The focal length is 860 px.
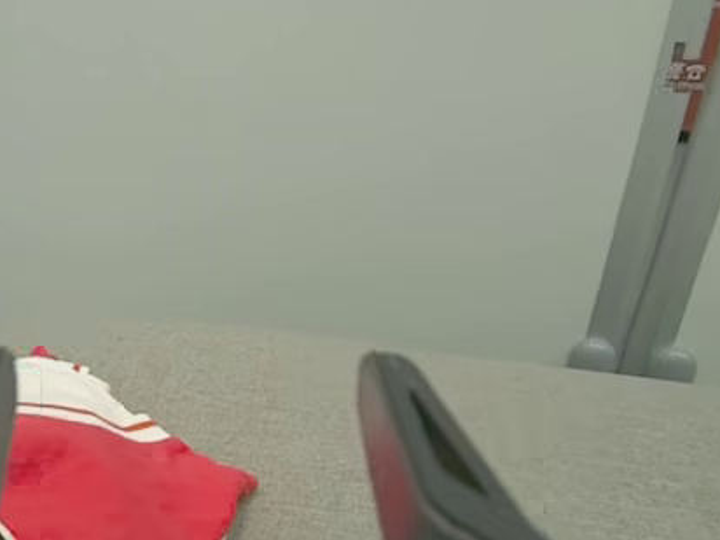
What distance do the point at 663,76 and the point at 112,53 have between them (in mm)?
450

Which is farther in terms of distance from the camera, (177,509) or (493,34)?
(493,34)

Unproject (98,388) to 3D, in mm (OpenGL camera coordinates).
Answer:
(-114, -53, -366)

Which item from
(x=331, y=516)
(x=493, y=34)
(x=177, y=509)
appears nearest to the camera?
(x=177, y=509)

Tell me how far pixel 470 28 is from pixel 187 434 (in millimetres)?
479

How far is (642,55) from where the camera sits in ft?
2.461

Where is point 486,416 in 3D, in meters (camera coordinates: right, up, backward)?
(0.059, -0.071, -0.428)

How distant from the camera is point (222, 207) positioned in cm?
79.4

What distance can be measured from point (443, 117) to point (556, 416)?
0.385 metres

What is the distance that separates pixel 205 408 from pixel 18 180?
0.484 m

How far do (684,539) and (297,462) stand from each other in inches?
5.88

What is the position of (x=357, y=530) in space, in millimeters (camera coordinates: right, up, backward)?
(0, -100, -330)

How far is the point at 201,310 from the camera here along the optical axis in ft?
2.723

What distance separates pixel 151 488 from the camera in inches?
11.37

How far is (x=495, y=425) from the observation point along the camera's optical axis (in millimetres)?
418

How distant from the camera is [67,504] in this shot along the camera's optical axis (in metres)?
0.238

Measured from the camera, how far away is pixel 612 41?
0.746m

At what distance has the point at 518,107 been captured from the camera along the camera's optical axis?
0.765 meters

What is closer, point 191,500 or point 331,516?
point 191,500

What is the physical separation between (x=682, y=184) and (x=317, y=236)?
30.2 centimetres

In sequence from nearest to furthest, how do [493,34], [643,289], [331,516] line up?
1. [331,516]
2. [493,34]
3. [643,289]

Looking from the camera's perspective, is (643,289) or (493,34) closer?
(493,34)

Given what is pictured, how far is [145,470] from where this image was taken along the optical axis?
30.4 cm
